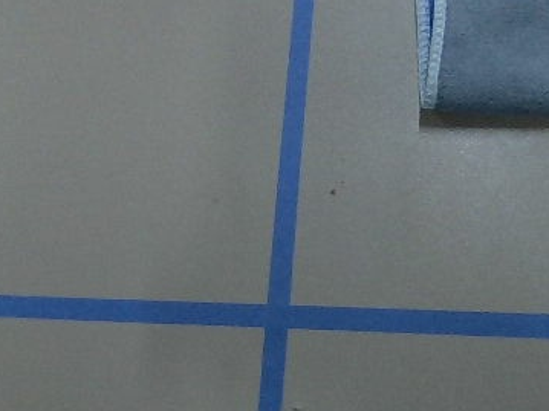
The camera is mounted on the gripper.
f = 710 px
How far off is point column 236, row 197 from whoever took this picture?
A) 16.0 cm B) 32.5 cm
B) 32.5 cm
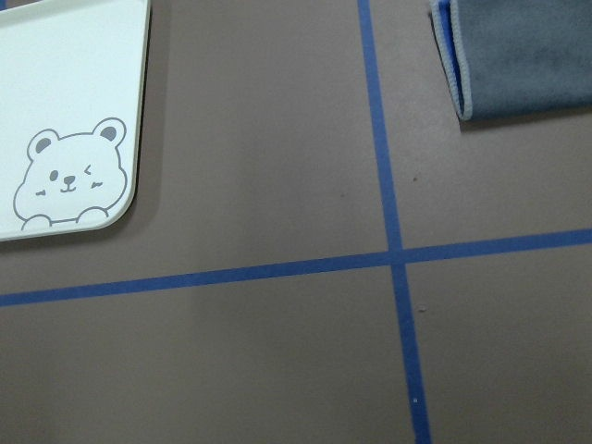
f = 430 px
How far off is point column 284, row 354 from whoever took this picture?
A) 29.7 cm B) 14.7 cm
A) 29.7 cm
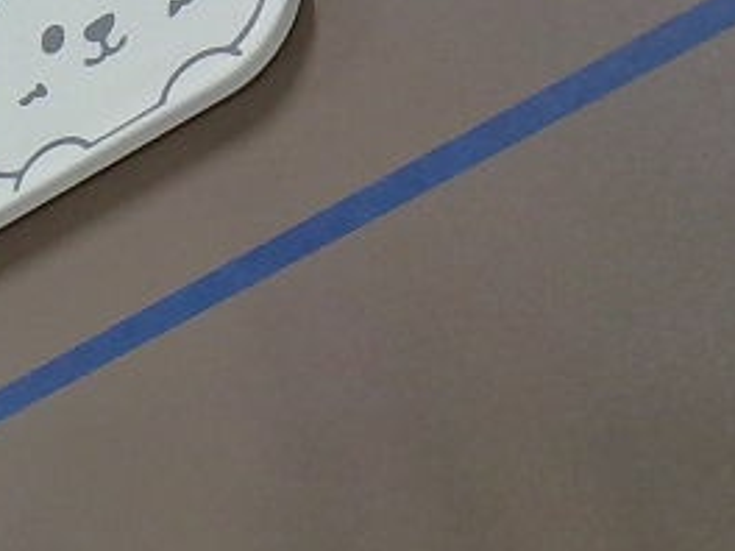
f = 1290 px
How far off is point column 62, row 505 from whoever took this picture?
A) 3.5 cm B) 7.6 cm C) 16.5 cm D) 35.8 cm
D) 35.8 cm
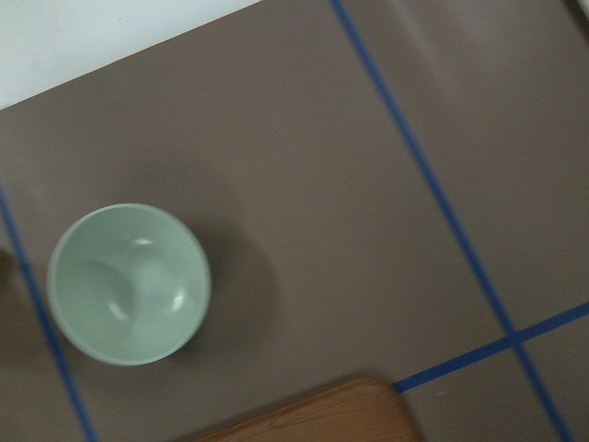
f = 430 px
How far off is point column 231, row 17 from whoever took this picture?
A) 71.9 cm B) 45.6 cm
B) 45.6 cm
